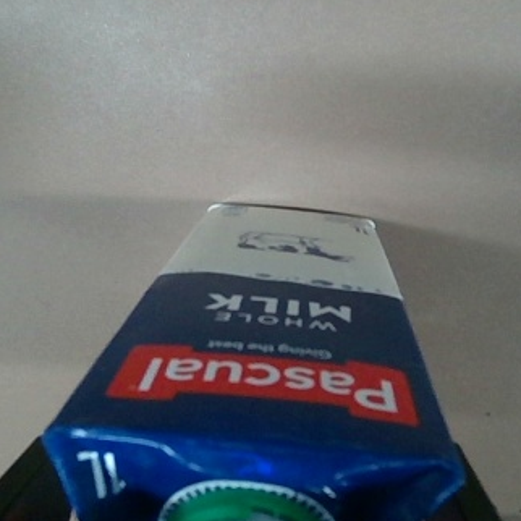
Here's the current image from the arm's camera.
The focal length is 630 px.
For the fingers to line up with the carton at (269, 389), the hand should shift 0.7 cm to the right.
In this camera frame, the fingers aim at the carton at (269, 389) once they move up.
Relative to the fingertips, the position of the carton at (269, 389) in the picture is higher.
